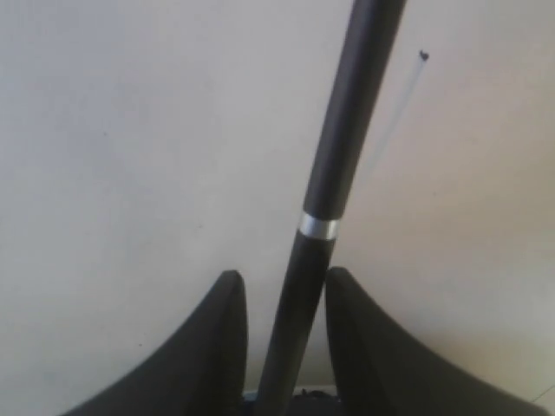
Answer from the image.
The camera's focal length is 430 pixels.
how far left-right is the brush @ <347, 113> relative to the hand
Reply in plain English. Lining my fingers up with the brush @ <347, 113> takes a sideways move of 0.019 metres right.
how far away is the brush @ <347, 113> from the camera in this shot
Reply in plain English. From where the picture was taken, the brush @ <347, 113> is about 0.121 metres away.
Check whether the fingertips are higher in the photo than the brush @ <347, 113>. No.
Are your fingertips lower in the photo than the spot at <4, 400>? No.
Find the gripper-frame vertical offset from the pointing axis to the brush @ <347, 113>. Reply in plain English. In the eye-in-hand camera, the up/down gap between the gripper's aim and the brush @ <347, 113> is 0.052 metres up.
